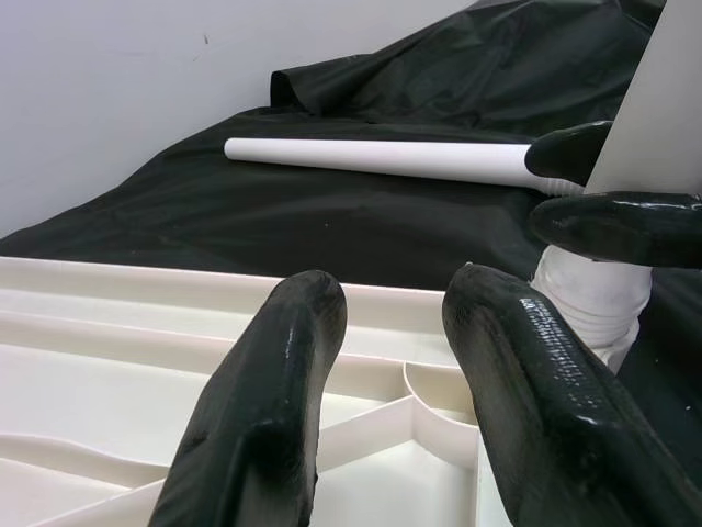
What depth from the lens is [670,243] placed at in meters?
0.138

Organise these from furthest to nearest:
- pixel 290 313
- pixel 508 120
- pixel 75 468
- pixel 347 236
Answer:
pixel 508 120
pixel 347 236
pixel 75 468
pixel 290 313

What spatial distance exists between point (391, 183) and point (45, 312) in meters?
0.301

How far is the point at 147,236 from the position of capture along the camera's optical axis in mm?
441

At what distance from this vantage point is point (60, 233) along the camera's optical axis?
1.476 feet

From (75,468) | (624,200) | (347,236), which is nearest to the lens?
(624,200)

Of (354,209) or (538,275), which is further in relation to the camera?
(354,209)

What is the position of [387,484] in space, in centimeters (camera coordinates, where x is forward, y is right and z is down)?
(18.3, 1.4, 9.1)

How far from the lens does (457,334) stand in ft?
0.288

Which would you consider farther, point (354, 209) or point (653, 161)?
point (354, 209)

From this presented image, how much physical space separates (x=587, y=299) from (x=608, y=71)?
48.3 centimetres

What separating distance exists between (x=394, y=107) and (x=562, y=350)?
0.619 m

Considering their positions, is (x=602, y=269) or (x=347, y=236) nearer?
(x=602, y=269)

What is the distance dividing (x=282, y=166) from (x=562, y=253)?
1.277 ft

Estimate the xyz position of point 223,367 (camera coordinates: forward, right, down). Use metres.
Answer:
(0.066, -0.019, 0.016)

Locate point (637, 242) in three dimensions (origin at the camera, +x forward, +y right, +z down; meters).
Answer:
(0.142, 0.091, -0.006)

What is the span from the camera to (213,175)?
0.534m

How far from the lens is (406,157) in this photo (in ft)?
1.356

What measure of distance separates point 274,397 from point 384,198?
364 millimetres

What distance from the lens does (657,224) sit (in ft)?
0.454

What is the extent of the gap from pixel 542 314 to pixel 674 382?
22.1cm

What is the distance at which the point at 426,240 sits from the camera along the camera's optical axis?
0.347 m

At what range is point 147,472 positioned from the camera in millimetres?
201
